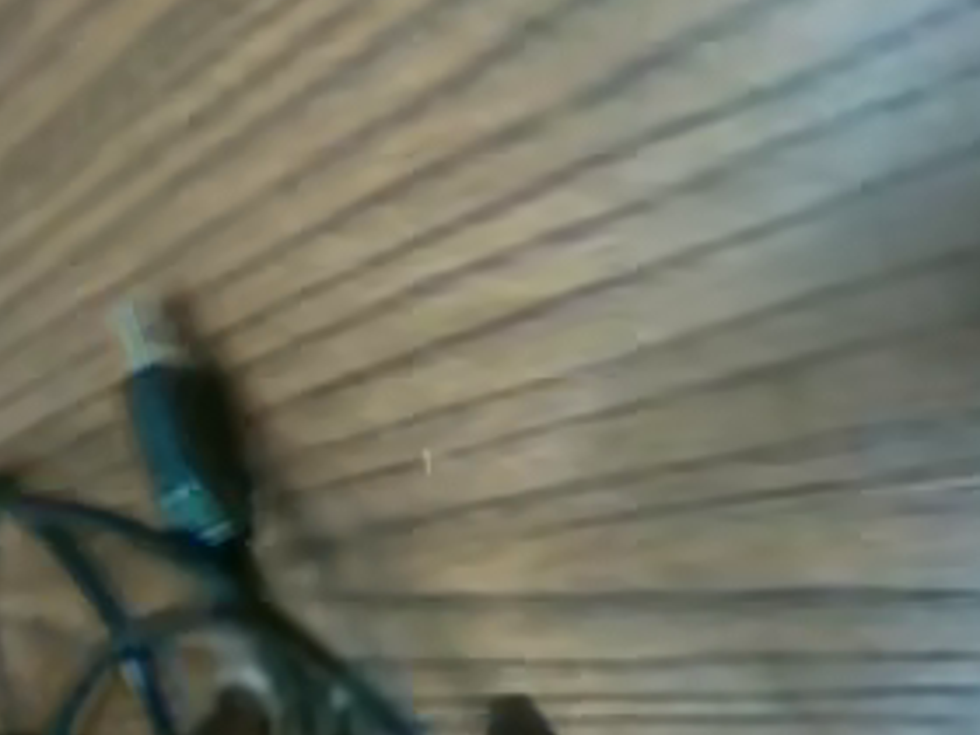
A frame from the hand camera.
**Question:** the small plug @ x=176, y=386, width
(Unit: inches)
**Answer:** ~0.6 inches.

**Question:** What's the camera's distance to the small plug @ x=176, y=386 (inches)?
**Answer:** ~7.0 inches.

**Question:** Okay, and how long is the small plug @ x=176, y=386 (inches)?
**Answer:** ~1.6 inches.

